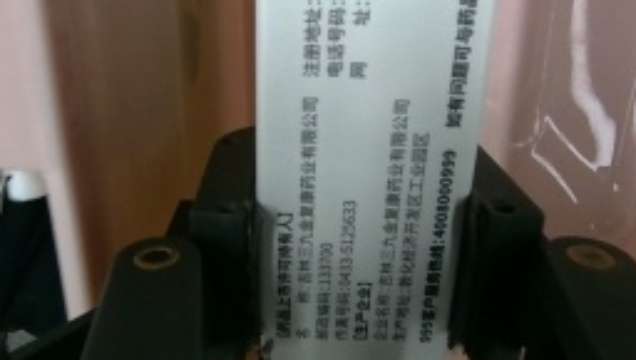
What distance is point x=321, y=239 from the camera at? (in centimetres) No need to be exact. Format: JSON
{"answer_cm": 8}

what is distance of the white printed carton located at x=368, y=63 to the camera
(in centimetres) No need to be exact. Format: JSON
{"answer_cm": 7}

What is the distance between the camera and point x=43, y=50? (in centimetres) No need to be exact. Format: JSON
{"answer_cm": 6}

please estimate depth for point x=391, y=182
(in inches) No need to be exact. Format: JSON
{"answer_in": 3}

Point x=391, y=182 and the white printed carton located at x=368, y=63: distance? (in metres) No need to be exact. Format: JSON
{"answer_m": 0.02}

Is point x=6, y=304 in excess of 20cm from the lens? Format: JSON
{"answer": true}

